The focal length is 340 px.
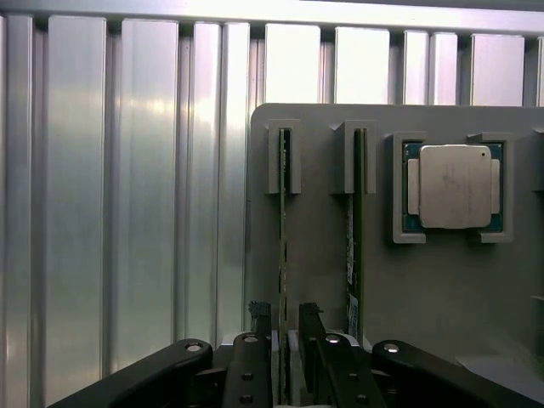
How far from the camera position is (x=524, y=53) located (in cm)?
19.4

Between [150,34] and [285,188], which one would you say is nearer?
[285,188]

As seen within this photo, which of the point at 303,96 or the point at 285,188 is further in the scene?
the point at 303,96

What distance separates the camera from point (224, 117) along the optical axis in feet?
0.614

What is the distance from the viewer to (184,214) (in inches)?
7.42

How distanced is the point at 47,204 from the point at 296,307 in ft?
0.488

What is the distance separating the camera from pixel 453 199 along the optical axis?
0.171 metres

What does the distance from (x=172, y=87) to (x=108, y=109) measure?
0.124ft

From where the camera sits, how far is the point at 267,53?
18.7cm

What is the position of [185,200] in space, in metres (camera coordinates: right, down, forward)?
(-0.048, -0.004, 0.188)

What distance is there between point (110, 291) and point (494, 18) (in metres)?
0.271

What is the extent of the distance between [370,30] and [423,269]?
0.456 feet

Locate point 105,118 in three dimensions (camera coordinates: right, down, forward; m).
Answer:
(-0.093, -0.050, 0.186)

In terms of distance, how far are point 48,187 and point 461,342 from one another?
0.247m

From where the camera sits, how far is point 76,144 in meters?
0.184

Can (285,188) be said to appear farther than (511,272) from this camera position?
No

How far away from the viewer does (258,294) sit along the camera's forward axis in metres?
0.184

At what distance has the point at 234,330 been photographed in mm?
189

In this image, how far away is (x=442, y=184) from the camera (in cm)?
17.0

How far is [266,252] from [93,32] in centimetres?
15.5

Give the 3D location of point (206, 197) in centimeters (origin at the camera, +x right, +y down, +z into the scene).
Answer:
(-3.6, -0.6, 18.8)
